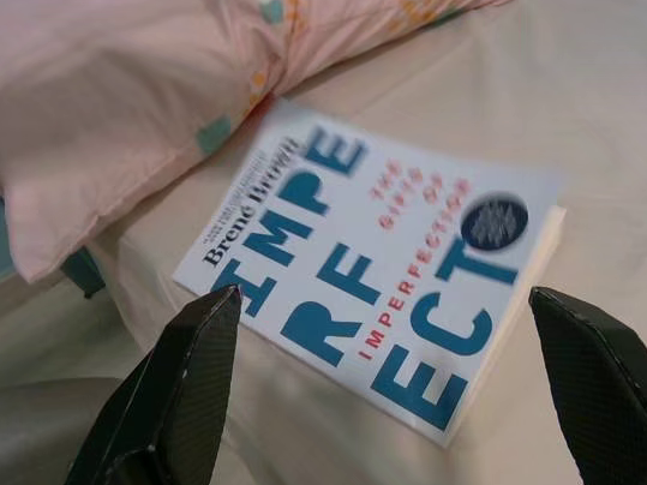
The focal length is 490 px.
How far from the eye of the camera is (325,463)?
24.3 cm

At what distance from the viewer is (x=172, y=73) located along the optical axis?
37.6 centimetres

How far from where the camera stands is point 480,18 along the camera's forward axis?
1.771 feet

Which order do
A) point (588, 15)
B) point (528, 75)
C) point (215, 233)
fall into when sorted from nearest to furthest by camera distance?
point (215, 233)
point (528, 75)
point (588, 15)

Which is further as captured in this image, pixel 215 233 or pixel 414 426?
pixel 215 233

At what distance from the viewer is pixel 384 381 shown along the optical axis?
0.777 feet

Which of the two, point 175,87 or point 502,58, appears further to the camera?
point 502,58

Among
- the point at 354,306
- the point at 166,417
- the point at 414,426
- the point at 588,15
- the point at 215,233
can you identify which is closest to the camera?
the point at 166,417

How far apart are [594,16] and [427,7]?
0.593 ft

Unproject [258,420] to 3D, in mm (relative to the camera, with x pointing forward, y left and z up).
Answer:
(281, 37, -103)

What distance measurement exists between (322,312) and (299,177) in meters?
0.10

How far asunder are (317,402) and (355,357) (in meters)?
0.03

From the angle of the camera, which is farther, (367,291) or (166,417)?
(367,291)

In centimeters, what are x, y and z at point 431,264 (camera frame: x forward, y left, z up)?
(25.0, -5.7, -1.2)

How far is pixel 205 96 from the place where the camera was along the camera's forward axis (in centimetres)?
39.2

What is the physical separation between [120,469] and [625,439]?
0.239 ft

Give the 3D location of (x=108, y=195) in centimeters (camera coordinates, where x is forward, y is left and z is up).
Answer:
(35.5, 15.6, 3.4)

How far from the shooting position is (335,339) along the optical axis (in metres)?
0.26

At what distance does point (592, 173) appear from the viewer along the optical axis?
324mm

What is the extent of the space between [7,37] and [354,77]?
0.942 feet

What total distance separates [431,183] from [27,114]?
282 millimetres

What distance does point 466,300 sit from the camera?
0.766 feet

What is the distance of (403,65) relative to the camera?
1.585ft
